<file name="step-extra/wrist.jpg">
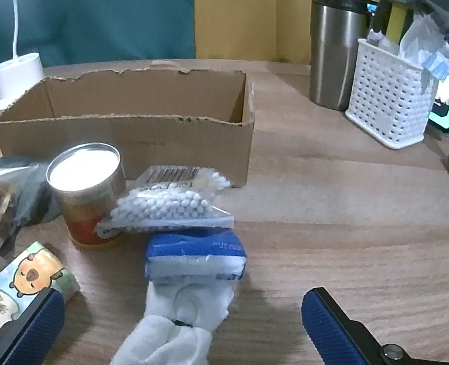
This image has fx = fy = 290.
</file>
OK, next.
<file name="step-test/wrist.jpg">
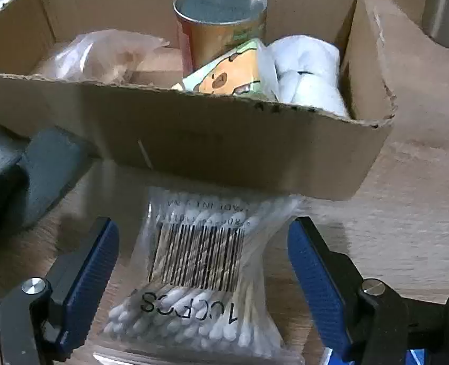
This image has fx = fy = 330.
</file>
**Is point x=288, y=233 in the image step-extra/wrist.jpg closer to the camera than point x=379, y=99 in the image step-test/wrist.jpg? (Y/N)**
N

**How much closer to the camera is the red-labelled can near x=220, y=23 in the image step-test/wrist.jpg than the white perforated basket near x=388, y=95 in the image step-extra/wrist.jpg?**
15.3 centimeters

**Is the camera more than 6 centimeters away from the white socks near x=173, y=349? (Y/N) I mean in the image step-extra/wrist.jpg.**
Y

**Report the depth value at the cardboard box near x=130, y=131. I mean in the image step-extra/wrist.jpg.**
22.7 centimeters

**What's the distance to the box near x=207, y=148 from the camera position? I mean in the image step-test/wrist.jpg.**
14.7 centimeters

